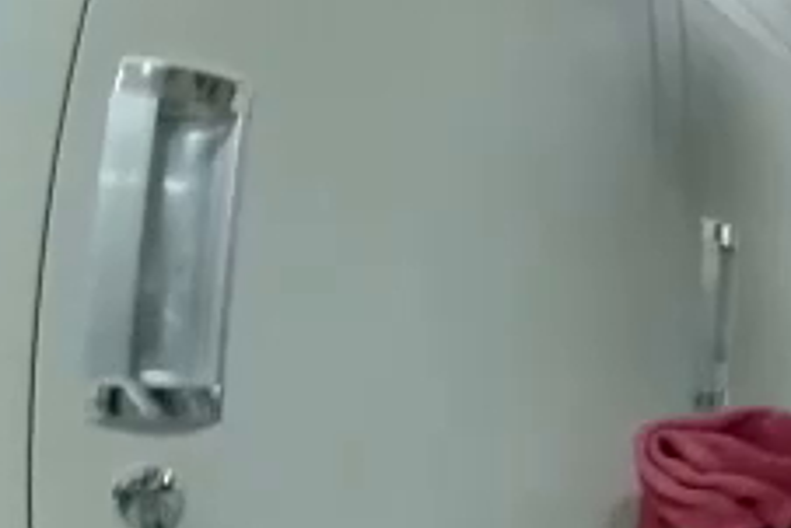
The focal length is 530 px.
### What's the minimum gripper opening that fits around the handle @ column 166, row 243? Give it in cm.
Around 4 centimetres, I'd say.

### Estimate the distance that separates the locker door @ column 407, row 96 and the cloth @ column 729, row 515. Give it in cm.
I get 19 centimetres.

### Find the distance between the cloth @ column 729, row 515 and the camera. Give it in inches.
That's 6 inches.

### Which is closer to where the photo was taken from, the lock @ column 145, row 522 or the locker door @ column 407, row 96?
It looks like the lock is nearer.

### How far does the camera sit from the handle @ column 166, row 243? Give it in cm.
Roughly 15 centimetres from the viewpoint.

